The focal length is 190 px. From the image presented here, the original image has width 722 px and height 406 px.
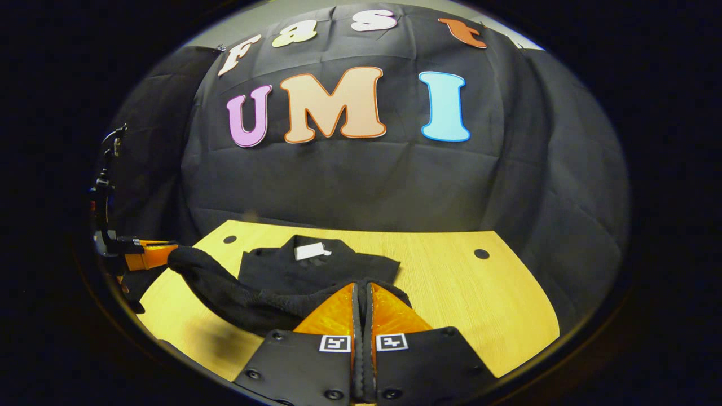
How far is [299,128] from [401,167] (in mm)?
373

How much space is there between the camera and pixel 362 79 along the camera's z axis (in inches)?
16.88

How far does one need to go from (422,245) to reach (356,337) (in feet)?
1.70

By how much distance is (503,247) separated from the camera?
50.1cm

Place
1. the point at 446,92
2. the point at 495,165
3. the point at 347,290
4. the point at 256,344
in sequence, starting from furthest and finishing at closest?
the point at 495,165, the point at 446,92, the point at 256,344, the point at 347,290

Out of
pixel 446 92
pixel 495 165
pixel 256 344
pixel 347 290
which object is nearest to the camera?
pixel 347 290

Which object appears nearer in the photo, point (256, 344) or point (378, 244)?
point (256, 344)

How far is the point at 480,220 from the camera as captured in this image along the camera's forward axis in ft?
1.92

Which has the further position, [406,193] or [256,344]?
[406,193]

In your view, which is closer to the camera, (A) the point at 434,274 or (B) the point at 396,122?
(A) the point at 434,274

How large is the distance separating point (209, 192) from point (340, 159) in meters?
0.64

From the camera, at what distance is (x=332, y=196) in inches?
25.11

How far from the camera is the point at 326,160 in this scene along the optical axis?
58.3 centimetres

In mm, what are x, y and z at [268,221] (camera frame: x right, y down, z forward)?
(-366, 2, 721)

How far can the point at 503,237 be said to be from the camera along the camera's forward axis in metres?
0.60

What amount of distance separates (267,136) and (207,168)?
1.225 ft

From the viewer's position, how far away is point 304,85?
45.6 cm

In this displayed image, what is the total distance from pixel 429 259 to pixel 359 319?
44.7 centimetres

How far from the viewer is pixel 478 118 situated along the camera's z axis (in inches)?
16.63

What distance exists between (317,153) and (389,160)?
239mm

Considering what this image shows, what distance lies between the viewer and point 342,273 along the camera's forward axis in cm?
40.3

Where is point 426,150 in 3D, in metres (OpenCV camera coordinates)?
(0.219, -0.250, 0.514)

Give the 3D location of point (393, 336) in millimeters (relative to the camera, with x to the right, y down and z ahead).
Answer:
(17, 60, 68)
